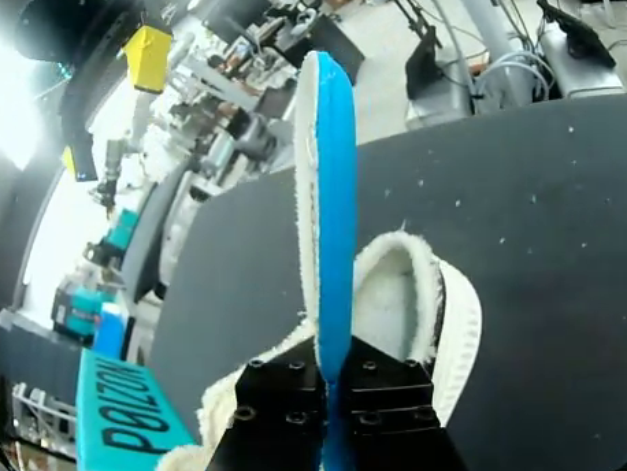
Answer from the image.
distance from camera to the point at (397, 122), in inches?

approx. 56.6 in

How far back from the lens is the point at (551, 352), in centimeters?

approx. 10.0 cm

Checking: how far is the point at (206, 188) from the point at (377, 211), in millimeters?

approx. 1205 mm

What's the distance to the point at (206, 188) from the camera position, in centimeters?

approx. 128.2 cm

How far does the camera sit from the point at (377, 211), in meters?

approx. 0.232 m

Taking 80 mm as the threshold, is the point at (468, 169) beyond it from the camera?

yes

